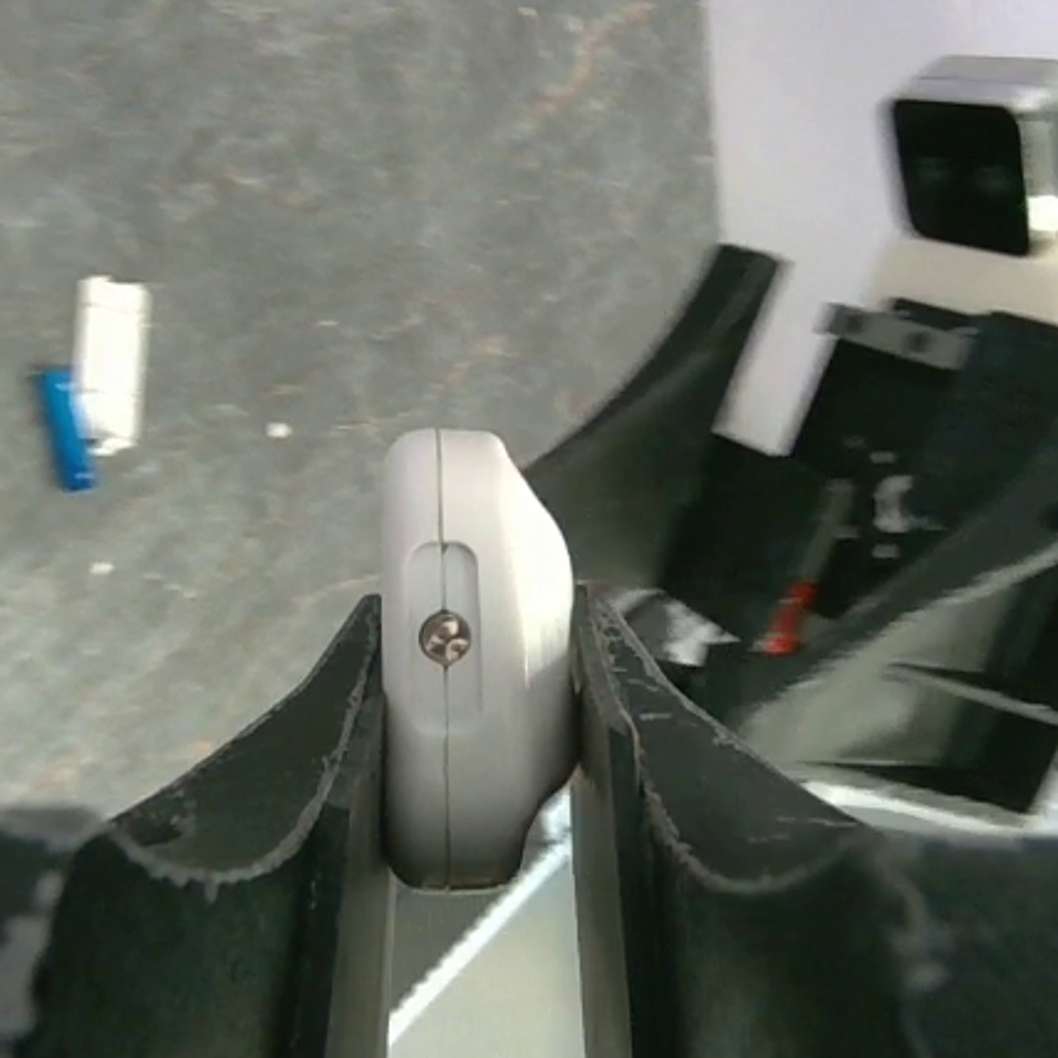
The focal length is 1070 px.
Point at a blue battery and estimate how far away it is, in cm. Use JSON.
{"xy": [53, 380], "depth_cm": 35.8}
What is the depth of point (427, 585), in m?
0.109
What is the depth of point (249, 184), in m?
0.427
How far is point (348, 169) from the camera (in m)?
0.473
